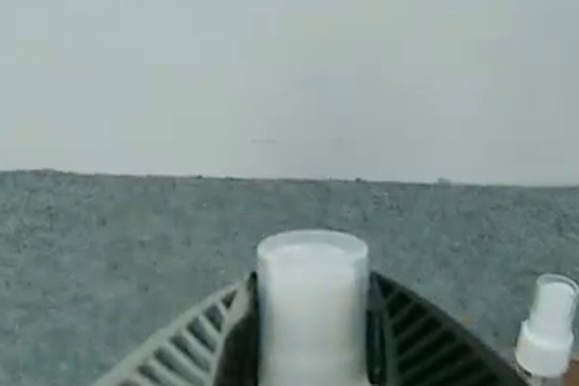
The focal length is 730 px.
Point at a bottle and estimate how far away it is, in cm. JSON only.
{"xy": [545, 334], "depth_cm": 31.9}
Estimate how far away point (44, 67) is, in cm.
49.0
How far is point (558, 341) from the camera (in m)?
0.32
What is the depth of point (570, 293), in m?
0.32
